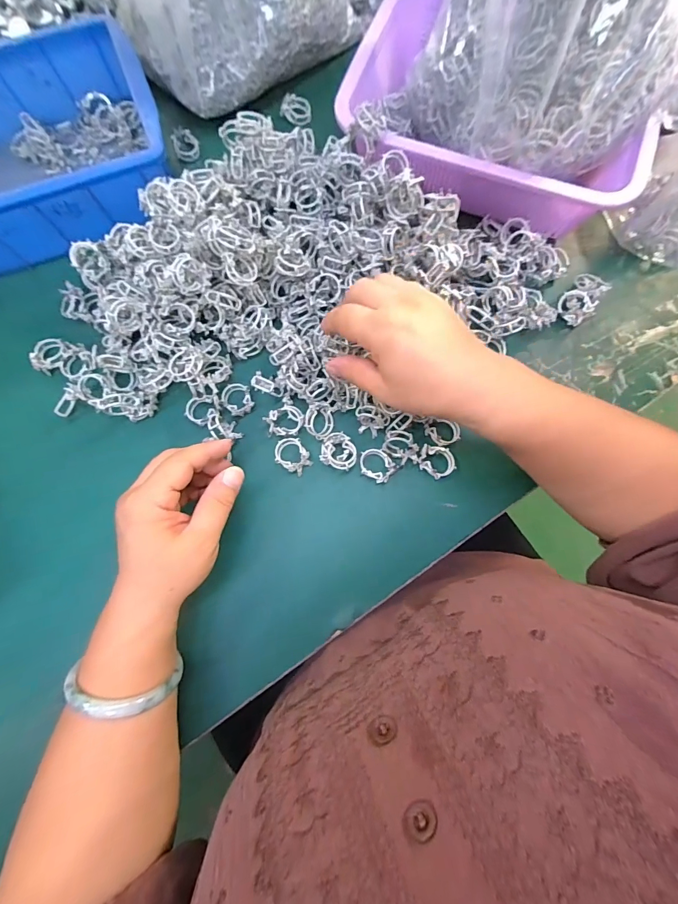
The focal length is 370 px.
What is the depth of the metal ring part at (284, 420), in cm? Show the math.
Edges: (265, 420), (304, 420)
Physical size ≈ 3.3 cm
Size in the image = 304 − 265 = 39 px
Depth = focal length × physical size ÷ size in the image = 370 × 3.3 ÷ 39 = 31.3 cm
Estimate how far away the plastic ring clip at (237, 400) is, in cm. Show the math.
Edges: (237, 382), (237, 417)
Physical size ≈ 3.1 cm
Size in the image = 417 − 382 = 35 px
Depth = focal length × physical size ÷ size in the image = 370 × 3.1 ÷ 35 = 32.8 cm
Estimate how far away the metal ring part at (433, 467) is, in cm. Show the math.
Edges: (419, 467), (456, 467)
Physical size ≈ 3.2 cm
Size in the image = 456 − 419 = 37 px
Depth = focal length × physical size ÷ size in the image = 370 × 3.2 ÷ 37 = 32.0 cm
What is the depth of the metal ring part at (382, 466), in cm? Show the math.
Edges: (362, 453), (389, 479)
Physical size ≈ 3.2 cm
Size in the image = √((389 − 362)² + (479 − 453)²) = 37 px
Depth = focal length × physical size ÷ size in the image = 370 × 3.2 ÷ 37 = 32.0 cm
